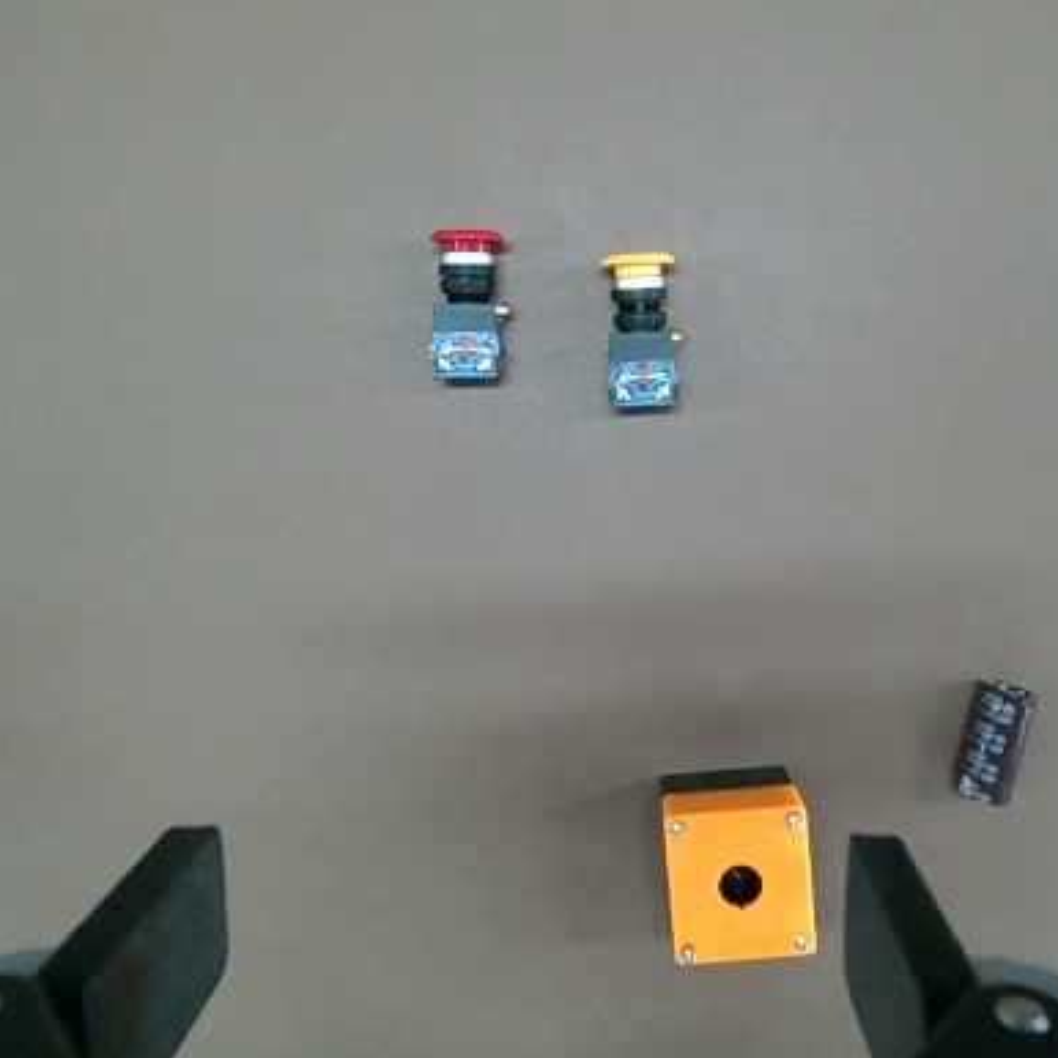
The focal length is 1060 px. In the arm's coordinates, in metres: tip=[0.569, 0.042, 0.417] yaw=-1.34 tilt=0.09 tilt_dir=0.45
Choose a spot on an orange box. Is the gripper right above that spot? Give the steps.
Orange box: at (733, 820)
Where the gripper would land: (605, 564)
Offset right in the image ≈ 0.063 m
Offset up in the image ≈ -0.124 m
Image right, in the arm's axes = (cos(yaw), sin(yaw)) = (cos(-1.34), sin(-1.34)) = (0.229, -0.973)
Image up, in the arm's axes = (-sin(yaw), cos(yaw)) = (0.973, 0.229)
Move = offset right × image right + offset up × image up = 0.063 × (0.229, -0.973) + (-0.124) × (0.973, 0.229) = (-0.106, -0.090) m
Goal = tip + move = (0.569, 0.042) + (-0.106, -0.090) = (0.463, -0.048) m
Length of the move = √((-0.106)² + (-0.090)²) = 0.139 m
Lined up (within 0.02 m)? 0.139 ≥ 0.02, so no
